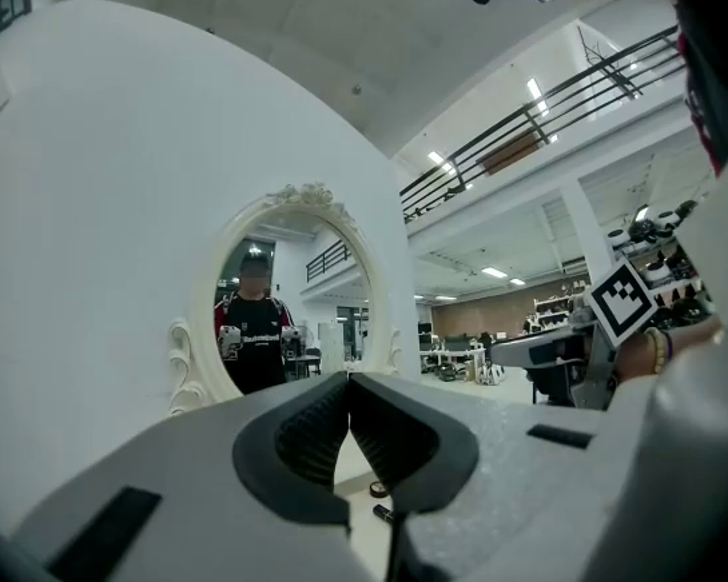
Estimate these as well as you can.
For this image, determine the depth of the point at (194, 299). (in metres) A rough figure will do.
The point at (194, 299) sits about 0.34 metres away.
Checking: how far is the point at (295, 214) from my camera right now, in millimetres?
I'd estimate 538 millimetres.
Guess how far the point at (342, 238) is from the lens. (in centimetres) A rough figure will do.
Roughly 63 centimetres.
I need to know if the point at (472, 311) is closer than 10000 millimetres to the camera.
yes
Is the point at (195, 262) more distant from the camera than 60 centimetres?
no
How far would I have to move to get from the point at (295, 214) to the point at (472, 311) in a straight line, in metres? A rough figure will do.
About 6.64 metres, straight-line.
